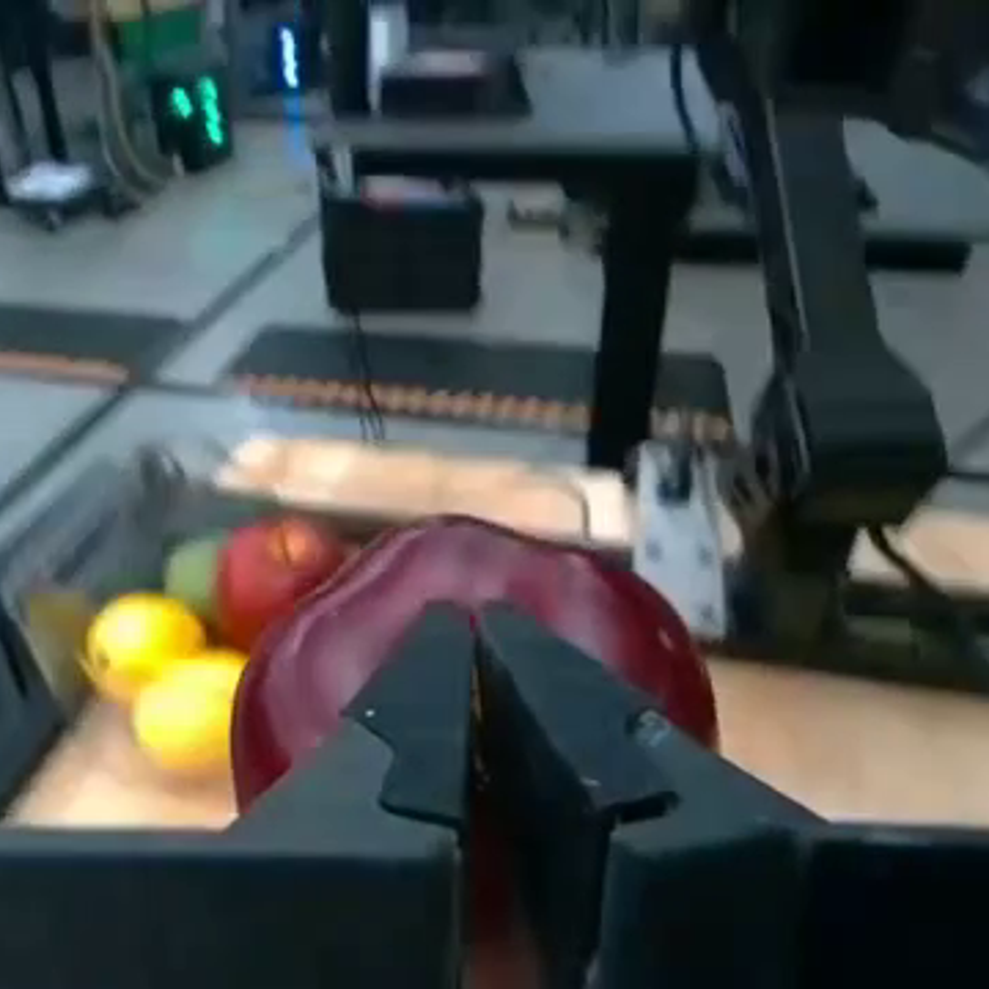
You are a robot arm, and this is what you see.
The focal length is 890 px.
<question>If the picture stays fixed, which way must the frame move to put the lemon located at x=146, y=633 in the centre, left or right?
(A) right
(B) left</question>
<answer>B</answer>
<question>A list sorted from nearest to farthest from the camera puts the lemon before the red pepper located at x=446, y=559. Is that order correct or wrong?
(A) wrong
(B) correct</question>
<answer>A</answer>
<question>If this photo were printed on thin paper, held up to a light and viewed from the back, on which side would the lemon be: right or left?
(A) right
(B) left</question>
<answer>A</answer>
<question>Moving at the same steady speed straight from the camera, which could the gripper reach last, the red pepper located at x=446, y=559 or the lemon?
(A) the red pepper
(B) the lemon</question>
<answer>B</answer>
